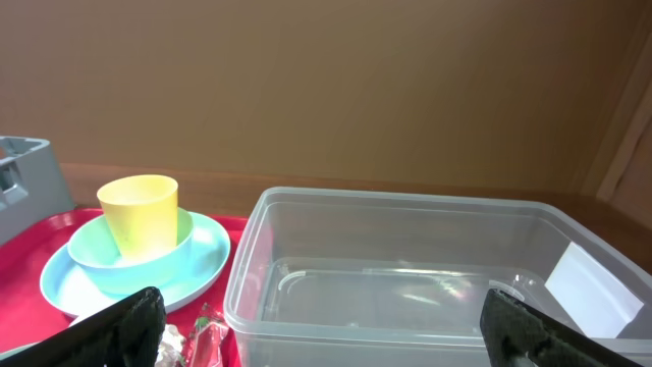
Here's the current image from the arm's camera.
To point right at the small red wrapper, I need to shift 3.9 inches left and 6.5 inches down.
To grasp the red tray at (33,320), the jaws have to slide left.
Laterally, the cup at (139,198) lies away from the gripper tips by 7.6 inches left.
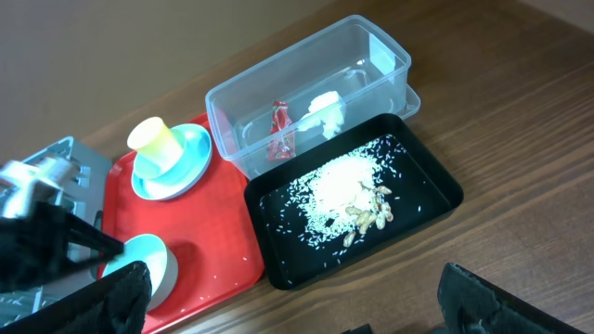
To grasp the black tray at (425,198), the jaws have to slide right.
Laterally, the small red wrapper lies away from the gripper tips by 0.9 inches left.
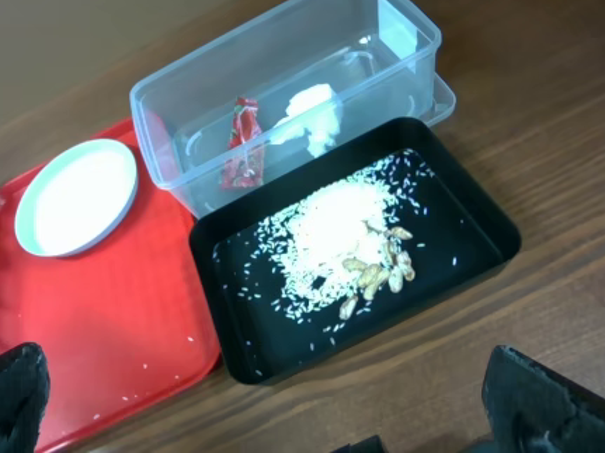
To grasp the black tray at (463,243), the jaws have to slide right.
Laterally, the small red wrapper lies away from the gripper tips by 1.0 inches left.
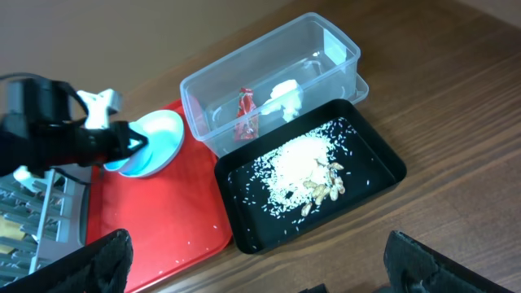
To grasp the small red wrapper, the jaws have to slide left.
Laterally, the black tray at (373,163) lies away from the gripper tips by 7.1 inches right.
